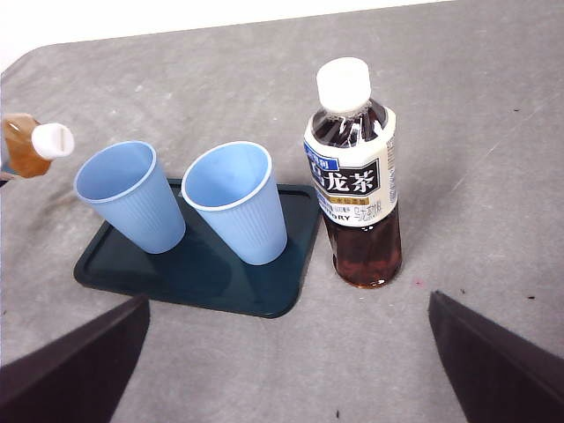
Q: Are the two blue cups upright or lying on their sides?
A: Upright
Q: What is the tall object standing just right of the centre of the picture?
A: A bottle of dark tea
Q: How do I reposition the tool tip sideways and up or down so it's aimed at the oolong bottle at (355, 176)? Tell me briefly.
A: Correction is 0.042 meters right and 0.000 meters up.
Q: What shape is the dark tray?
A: The dark tray is a rectangle with rounded corners.
